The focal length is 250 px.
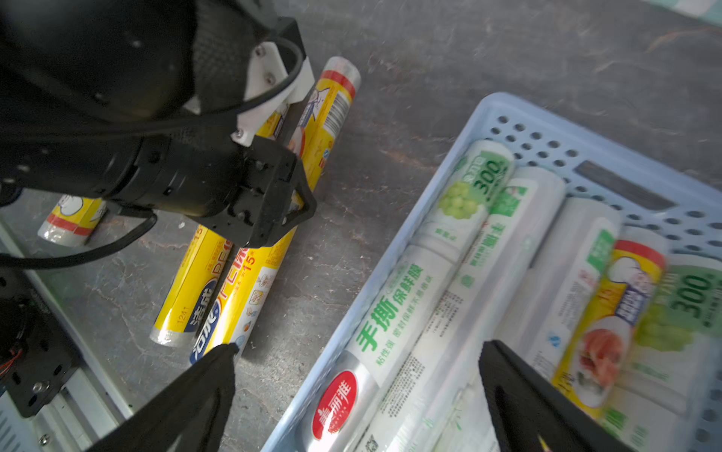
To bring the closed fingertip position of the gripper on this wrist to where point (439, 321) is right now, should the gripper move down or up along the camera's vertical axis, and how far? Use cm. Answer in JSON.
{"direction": "down", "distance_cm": 3.0}

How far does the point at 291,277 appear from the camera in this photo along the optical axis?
282 mm

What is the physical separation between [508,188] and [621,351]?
5.73 inches

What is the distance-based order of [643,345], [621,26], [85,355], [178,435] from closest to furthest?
[178,435] → [643,345] → [85,355] → [621,26]

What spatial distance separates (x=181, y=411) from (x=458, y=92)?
1.188 feet

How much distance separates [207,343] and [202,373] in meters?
0.192

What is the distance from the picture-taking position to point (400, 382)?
0.682 feet

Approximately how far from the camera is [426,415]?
7.74 inches

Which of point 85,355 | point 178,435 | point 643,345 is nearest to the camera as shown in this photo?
point 178,435

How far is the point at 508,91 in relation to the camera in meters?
0.309

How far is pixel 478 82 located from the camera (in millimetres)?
317

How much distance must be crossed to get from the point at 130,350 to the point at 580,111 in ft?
1.875

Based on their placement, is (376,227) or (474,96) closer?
(376,227)

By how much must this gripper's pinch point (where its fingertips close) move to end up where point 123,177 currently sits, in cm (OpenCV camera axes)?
(-10.5, -6.8, 1.8)

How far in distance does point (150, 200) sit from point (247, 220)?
0.162 ft

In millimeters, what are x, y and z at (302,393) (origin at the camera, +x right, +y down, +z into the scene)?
(-37, 113, 176)

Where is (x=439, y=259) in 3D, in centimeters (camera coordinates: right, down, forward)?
(7.4, 3.3, 22.4)

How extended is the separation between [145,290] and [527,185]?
0.425 m

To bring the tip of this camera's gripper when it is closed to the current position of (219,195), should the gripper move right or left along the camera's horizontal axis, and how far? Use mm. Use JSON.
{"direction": "left", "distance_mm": 85}

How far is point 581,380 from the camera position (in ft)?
0.640

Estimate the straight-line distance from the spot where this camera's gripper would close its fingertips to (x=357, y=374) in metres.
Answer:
0.129

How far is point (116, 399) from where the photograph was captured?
271 millimetres

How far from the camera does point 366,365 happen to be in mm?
206

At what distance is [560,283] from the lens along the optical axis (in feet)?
0.678

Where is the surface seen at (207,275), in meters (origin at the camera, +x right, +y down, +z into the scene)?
(-0.152, 0.054, 0.260)

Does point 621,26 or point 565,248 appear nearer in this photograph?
point 565,248

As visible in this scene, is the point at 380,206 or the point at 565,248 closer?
the point at 565,248
